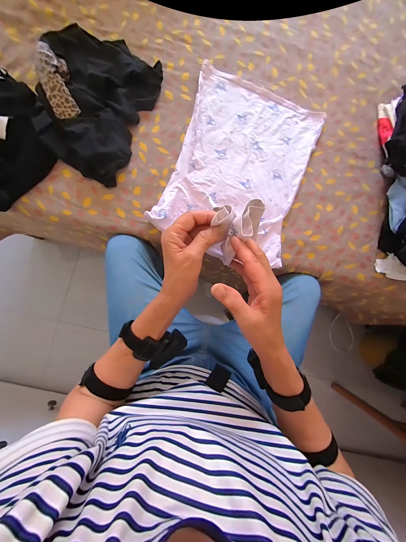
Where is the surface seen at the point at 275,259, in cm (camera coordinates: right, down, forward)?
(19.0, -2.9, 50.5)

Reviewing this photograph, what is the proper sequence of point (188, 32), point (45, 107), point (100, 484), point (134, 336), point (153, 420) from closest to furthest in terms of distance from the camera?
point (100, 484)
point (153, 420)
point (134, 336)
point (45, 107)
point (188, 32)

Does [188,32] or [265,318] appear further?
[188,32]

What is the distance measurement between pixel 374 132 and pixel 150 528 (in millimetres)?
918

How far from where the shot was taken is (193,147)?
512 mm

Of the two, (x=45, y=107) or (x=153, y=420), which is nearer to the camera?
(x=153, y=420)

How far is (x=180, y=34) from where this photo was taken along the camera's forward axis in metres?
0.543

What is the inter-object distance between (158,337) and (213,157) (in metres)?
0.476

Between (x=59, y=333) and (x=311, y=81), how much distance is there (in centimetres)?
136.8

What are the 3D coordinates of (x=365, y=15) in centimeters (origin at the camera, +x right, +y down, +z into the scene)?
(51.3, -80.6, 60.8)

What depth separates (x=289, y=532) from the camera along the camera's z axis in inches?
6.26

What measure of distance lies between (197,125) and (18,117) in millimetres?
419

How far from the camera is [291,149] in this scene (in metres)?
0.539

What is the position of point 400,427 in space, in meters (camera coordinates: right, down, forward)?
(0.668, 0.528, 0.651)

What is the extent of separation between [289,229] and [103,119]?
54.2 centimetres

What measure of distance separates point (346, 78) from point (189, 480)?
964 millimetres

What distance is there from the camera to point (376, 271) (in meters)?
0.525

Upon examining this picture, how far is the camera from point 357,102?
577 mm

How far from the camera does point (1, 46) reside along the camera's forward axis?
0.495 metres

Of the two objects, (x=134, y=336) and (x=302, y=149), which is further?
(x=302, y=149)

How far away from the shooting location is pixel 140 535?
0.452 feet

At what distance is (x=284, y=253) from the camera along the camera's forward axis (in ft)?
1.735

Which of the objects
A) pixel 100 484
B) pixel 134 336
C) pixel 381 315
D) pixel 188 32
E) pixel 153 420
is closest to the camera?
pixel 100 484
